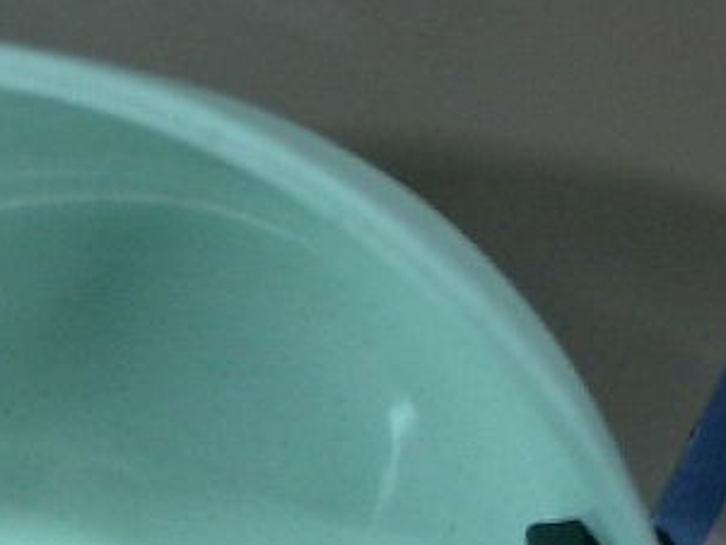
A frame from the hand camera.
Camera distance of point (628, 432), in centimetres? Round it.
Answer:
I'd estimate 18 cm.
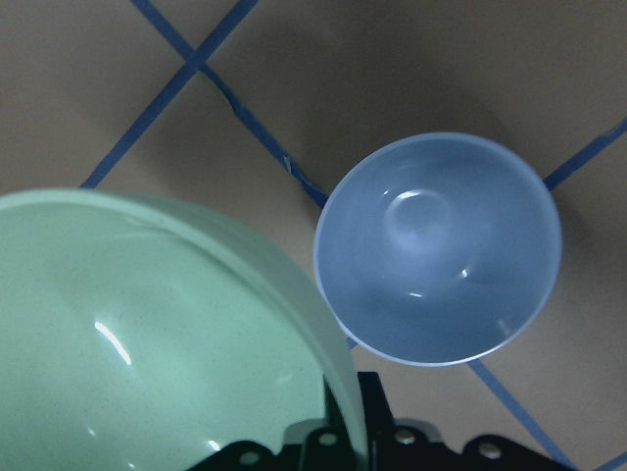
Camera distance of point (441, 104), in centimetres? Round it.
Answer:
I'd estimate 32 cm.
